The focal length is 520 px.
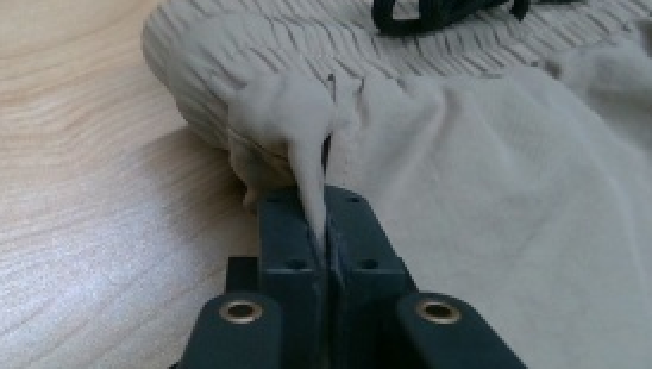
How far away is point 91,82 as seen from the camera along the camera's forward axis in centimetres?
15.8

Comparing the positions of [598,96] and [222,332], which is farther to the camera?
[598,96]

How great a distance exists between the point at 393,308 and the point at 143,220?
0.090m

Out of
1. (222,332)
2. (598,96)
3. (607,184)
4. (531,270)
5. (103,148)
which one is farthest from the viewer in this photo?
(598,96)

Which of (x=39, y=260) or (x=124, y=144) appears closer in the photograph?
(x=39, y=260)

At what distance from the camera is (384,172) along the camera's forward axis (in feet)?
0.553

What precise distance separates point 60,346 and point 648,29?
264mm

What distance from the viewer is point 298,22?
18.1 centimetres

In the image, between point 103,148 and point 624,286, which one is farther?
point 624,286

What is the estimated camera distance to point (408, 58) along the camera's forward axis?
199 mm

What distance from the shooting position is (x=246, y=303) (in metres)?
0.073

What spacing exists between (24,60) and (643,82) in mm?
228

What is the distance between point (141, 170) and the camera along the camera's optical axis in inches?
5.81

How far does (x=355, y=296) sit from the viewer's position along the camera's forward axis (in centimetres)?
8.1

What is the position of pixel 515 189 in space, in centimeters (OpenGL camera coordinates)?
(6.1, -0.2, -17.9)

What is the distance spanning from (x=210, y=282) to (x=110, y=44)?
0.295ft

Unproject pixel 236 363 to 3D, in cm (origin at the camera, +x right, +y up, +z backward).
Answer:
(-1.1, -2.2, -6.1)

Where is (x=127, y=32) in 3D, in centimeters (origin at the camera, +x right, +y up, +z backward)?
(-6.9, 5.3, -17.2)

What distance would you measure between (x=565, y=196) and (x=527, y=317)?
0.050 m

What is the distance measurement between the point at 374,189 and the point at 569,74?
0.106m

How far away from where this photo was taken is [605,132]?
208mm

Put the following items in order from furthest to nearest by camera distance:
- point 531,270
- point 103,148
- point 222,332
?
point 531,270 > point 103,148 > point 222,332

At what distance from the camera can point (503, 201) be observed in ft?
0.577
